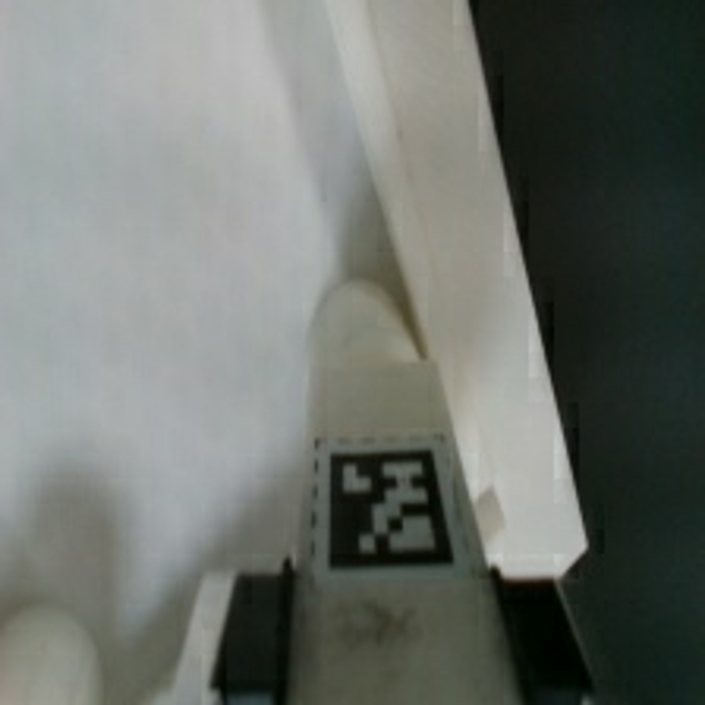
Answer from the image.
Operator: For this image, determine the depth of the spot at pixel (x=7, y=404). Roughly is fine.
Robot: 144 millimeters
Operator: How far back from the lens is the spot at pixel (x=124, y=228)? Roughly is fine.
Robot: 139 millimeters
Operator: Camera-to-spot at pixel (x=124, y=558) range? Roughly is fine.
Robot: 161 millimeters
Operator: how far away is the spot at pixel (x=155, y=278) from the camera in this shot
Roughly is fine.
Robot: 143 millimeters
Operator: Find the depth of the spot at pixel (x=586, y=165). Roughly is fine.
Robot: 155 millimeters
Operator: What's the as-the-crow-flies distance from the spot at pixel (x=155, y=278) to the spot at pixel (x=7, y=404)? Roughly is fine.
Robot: 48 millimeters
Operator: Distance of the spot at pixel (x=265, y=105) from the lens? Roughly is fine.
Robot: 138 millimeters
